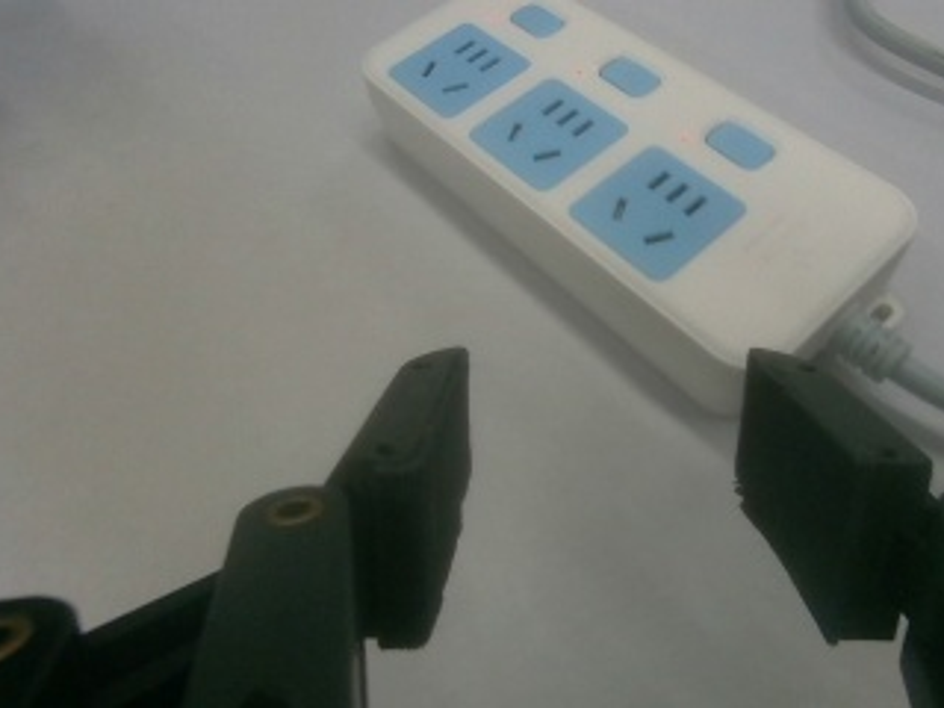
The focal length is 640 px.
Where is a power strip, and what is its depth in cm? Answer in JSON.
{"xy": [632, 184], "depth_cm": 17.0}
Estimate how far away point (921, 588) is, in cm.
6.9
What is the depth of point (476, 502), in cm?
16.2
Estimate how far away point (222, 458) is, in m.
0.174
